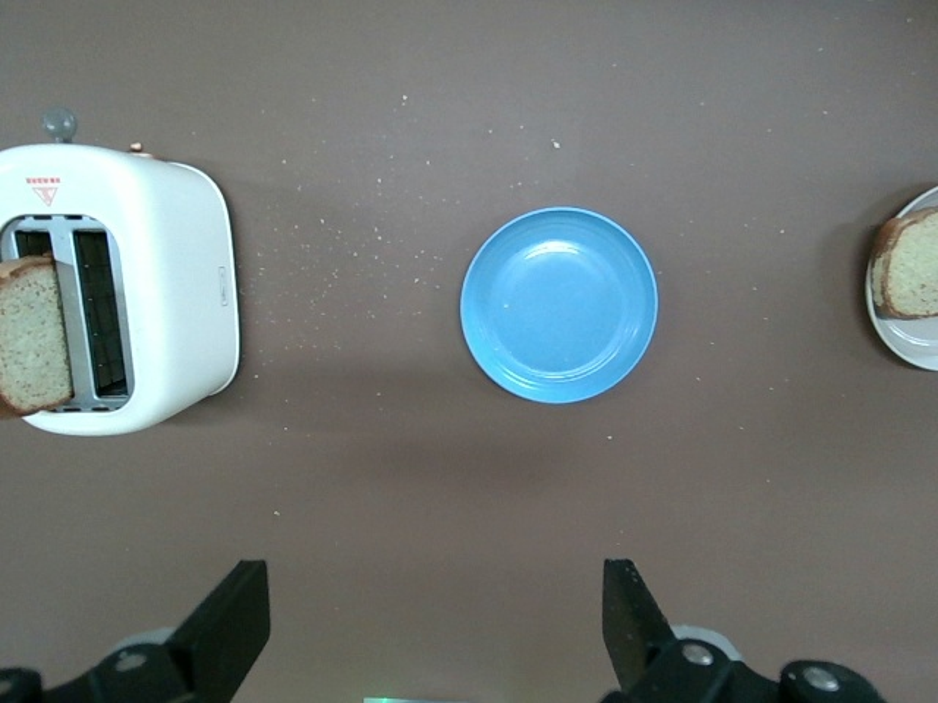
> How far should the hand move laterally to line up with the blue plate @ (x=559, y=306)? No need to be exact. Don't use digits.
ten centimetres to the right
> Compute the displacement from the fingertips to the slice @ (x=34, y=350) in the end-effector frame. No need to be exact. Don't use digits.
thirty centimetres to the left / five centimetres up / twenty-four centimetres forward
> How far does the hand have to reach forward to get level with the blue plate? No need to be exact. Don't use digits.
forty-three centimetres
